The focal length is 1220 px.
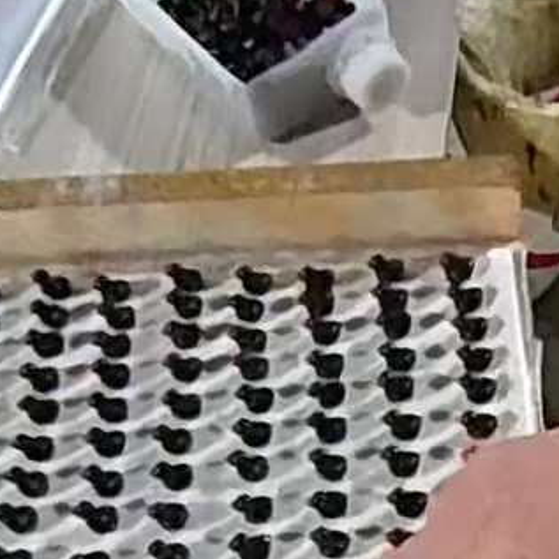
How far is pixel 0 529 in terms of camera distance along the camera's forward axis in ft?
1.703

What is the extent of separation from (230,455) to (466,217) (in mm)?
153

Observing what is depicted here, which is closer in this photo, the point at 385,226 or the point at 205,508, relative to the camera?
the point at 205,508

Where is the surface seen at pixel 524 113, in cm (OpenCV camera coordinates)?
(14.1, -9.6, 69.6)

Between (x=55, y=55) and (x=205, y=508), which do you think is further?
(x=55, y=55)

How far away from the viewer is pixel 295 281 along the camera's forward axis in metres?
0.567

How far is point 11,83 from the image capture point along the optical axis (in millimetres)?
726

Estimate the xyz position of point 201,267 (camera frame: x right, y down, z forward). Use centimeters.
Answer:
(-3.6, -0.6, 59.1)

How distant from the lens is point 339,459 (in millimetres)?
510

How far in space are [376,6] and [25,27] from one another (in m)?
0.224

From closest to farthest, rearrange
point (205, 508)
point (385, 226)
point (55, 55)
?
point (205, 508) → point (385, 226) → point (55, 55)

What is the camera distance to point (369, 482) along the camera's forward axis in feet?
1.670

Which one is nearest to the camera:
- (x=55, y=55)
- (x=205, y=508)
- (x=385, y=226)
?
(x=205, y=508)

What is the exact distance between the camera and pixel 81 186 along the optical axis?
0.572 meters

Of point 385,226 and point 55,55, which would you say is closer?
point 385,226

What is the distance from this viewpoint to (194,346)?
559 mm

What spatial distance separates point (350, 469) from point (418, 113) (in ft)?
0.795

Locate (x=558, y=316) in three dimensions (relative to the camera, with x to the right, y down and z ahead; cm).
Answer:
(31.6, 4.2, 136.2)

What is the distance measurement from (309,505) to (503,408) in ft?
0.304

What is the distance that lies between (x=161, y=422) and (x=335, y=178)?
133 millimetres

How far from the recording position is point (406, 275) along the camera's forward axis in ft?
1.852

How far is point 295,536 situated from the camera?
0.497 m

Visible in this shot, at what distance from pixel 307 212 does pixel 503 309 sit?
0.329 ft
